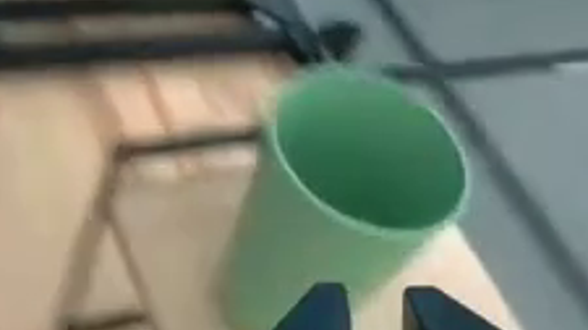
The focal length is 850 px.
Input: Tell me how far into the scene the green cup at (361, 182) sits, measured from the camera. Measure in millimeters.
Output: 384 mm
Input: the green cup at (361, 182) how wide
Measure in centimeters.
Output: 7.7 cm
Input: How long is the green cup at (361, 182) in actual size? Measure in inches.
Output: 5.1 in
